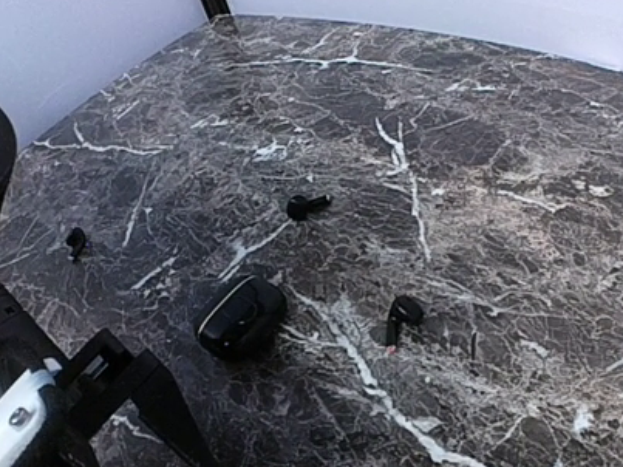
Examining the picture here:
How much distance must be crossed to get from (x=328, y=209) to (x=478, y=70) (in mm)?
214

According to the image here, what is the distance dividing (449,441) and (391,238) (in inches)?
5.50

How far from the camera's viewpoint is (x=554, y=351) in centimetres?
24.1

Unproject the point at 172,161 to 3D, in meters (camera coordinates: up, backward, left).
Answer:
(0.068, -0.482, 0.130)

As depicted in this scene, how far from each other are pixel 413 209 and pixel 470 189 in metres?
0.042

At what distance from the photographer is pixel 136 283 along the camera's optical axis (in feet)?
1.210

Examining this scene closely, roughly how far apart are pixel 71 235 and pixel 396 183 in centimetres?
27.4

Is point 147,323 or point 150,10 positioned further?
point 150,10

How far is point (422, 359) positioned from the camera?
10.28 inches

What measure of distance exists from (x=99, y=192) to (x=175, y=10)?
1.453ft

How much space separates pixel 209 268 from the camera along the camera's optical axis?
35.8 centimetres

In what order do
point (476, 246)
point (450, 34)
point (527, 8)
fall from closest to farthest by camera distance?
point (476, 246)
point (527, 8)
point (450, 34)

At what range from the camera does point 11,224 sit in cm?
50.4

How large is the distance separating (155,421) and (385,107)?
0.333 metres

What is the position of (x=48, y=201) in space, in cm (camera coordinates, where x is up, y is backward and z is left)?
(3.8, -51.0, 27.5)

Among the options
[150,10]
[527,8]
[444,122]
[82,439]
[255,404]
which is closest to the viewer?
[82,439]

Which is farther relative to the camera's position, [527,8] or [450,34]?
[450,34]

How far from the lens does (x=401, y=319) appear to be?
27.6 centimetres

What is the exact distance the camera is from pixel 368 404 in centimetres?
25.1

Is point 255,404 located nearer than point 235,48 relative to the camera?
Yes

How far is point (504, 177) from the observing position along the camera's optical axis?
13.52 inches

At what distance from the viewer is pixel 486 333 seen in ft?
0.858

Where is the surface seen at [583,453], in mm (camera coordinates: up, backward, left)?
(-97, -200, -121)
